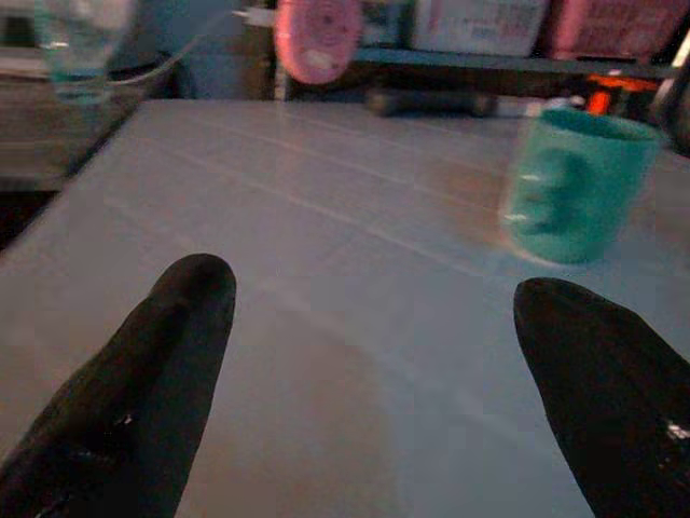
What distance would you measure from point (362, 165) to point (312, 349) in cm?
26.6

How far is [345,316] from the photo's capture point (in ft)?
0.763

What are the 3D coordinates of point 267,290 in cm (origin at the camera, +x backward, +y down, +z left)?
(-24.8, 1.9, 4.6)

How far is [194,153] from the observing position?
1.470 ft

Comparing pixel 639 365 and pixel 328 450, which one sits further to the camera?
pixel 328 450

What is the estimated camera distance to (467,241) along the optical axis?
1.025 feet

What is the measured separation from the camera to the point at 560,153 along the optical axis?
24.6 cm

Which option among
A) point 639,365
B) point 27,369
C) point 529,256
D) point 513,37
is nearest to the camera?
point 639,365

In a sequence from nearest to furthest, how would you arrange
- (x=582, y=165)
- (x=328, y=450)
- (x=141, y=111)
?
(x=328, y=450) < (x=582, y=165) < (x=141, y=111)

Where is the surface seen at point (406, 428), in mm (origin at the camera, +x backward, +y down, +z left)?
(-175, 69, -23)

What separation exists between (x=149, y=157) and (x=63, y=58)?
222 millimetres

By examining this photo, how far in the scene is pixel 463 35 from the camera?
26.06 inches

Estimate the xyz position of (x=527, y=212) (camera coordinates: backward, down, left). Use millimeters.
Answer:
(-258, -27, -106)

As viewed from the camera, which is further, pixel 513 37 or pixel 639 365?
pixel 513 37

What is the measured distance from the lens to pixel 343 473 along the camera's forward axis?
15.6 centimetres

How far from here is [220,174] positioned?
1.314 ft

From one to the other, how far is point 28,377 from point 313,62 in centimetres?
52.8

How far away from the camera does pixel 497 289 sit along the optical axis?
0.866ft

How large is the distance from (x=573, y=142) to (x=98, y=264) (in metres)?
0.286

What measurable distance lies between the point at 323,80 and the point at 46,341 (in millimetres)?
514

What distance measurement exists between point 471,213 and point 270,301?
19.2 cm

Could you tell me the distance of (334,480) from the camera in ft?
0.502

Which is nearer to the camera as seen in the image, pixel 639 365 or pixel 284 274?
pixel 639 365
